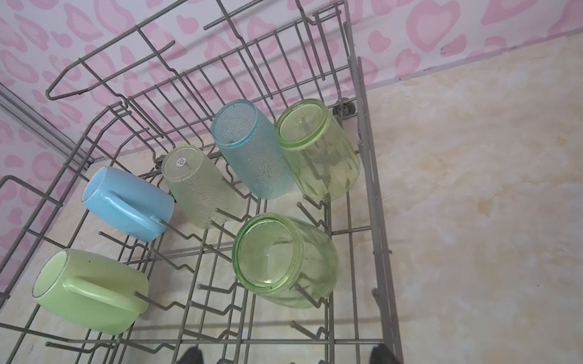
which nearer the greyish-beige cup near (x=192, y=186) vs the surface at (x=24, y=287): the greyish-beige cup near (x=192, y=186)
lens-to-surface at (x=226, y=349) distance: 330 mm
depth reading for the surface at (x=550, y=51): 413 mm
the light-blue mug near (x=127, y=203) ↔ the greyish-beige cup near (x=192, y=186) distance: 125 mm
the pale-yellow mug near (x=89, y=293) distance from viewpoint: 306 mm
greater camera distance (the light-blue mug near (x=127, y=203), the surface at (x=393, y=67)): the surface at (x=393, y=67)
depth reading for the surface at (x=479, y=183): 341 mm
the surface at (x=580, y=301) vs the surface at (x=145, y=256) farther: the surface at (x=145, y=256)
